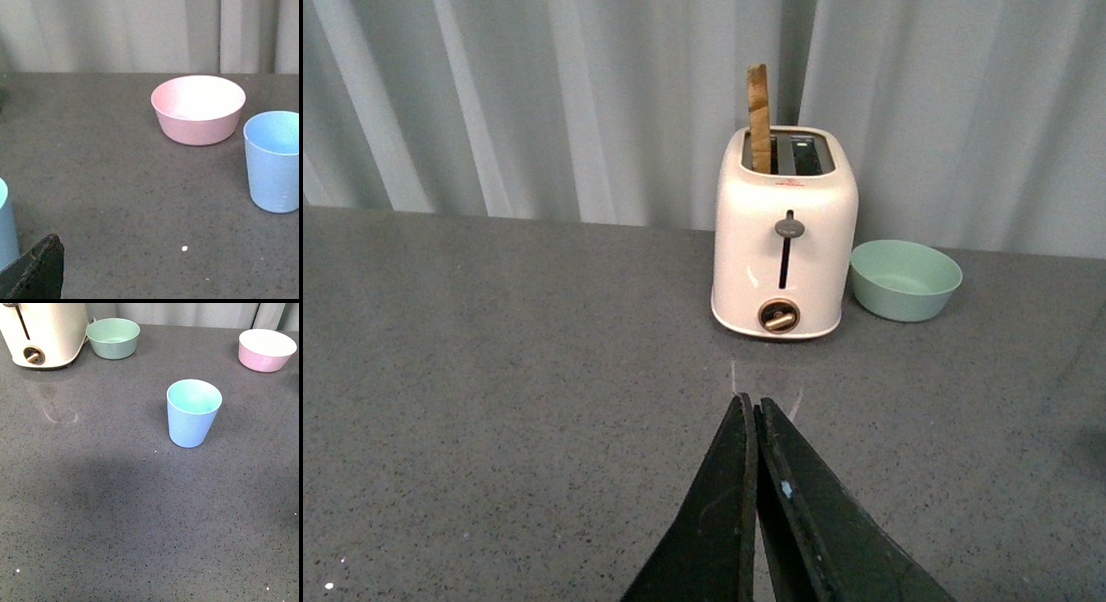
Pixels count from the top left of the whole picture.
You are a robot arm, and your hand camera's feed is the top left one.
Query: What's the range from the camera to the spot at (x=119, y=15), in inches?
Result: 27.8 inches
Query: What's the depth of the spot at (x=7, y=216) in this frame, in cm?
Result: 36.9 centimeters
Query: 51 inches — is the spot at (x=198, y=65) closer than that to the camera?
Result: yes
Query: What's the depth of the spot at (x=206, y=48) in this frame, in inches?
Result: 27.8 inches
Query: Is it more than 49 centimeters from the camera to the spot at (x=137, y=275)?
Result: no
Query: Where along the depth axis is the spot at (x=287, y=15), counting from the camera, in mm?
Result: 651 millimeters
